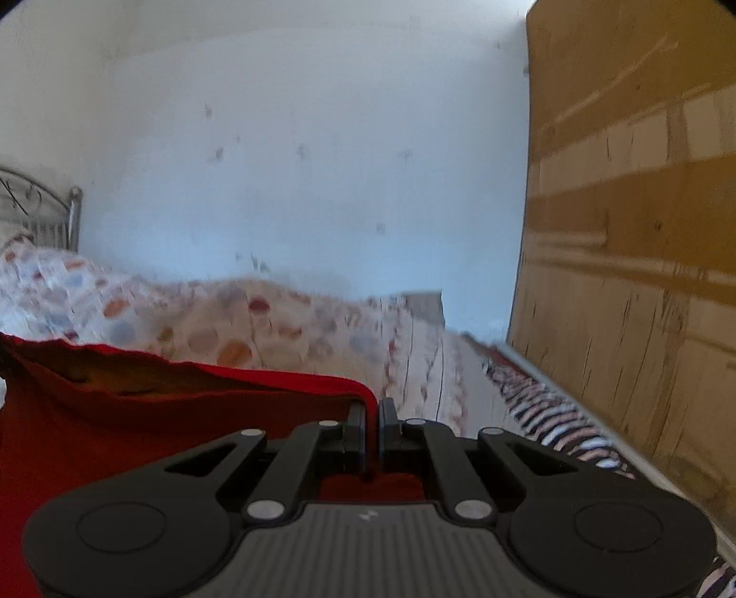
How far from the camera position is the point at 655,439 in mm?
501

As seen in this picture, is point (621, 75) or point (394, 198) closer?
point (621, 75)

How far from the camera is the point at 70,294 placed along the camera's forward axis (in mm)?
611

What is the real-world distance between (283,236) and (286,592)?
151.9 cm

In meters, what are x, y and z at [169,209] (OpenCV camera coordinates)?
(-0.949, -0.441, 1.475)

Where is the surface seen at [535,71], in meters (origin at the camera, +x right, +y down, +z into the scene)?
(0.764, -1.063, 1.252)

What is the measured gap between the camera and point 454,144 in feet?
4.601

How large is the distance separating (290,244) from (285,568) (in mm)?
1503

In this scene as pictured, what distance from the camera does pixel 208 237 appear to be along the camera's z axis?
1.488 meters

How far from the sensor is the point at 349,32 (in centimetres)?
134.5

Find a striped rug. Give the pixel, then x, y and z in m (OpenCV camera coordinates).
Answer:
(558,420), at (0.326, 0.203, 0.518)

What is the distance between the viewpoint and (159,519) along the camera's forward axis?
0.146 ft

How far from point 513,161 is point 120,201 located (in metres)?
1.940

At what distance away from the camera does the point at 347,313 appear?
77.8cm

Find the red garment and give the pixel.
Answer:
(152, 420)

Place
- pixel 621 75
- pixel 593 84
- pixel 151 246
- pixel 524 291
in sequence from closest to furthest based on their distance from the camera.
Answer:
pixel 621 75
pixel 593 84
pixel 524 291
pixel 151 246

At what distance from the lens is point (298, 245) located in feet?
4.862

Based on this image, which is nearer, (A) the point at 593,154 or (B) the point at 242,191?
(A) the point at 593,154

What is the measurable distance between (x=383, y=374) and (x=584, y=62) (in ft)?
3.977

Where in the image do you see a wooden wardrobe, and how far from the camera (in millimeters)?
[629,229], 693 millimeters
